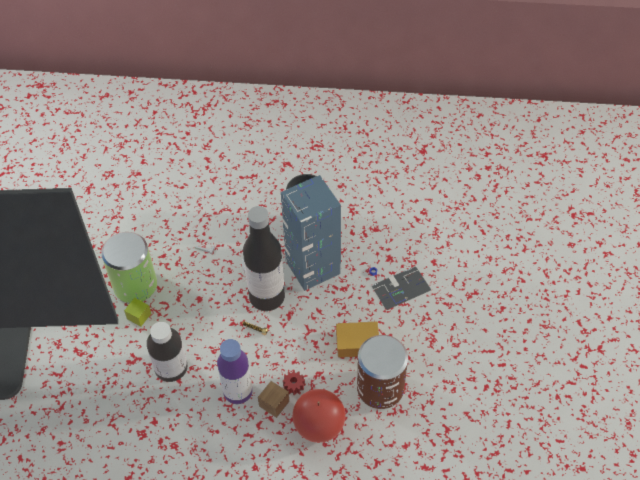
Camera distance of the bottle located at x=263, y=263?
Estimated at 1.53 meters.
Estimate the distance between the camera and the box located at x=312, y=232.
Close to 1.54 meters.
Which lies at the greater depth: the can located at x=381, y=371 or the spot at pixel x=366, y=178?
That's the spot at pixel x=366, y=178.
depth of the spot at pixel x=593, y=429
The depth is 1.52 meters.
